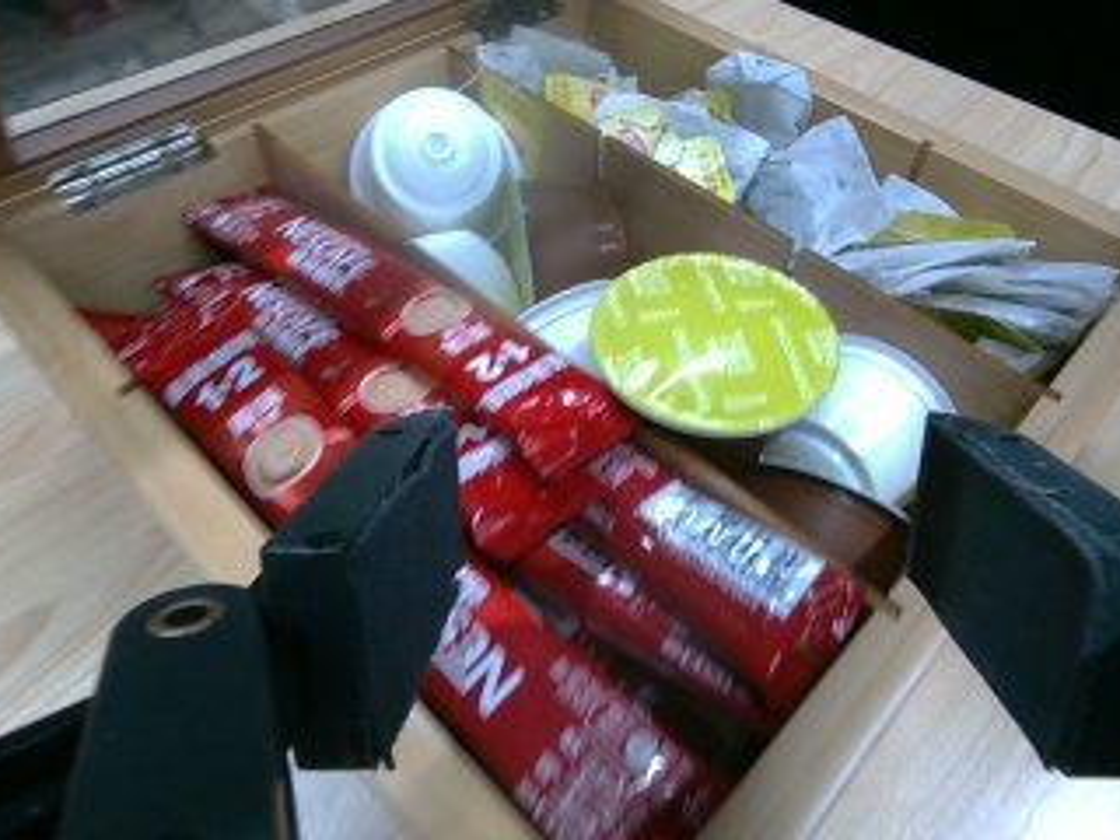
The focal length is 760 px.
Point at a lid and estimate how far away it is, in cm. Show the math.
Position in the image: (712, 334)
Edges: (593, 344), (838, 344)
Size in pixels = 838 − 593 = 245 px
Real size ≈ 5.2 cm
Distance from the camera = focal length × real size / size in pixels = 760 × 5.2 / 245 = 16.1 cm
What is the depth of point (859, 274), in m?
0.199
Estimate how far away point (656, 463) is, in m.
0.153
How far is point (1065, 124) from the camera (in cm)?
38.0
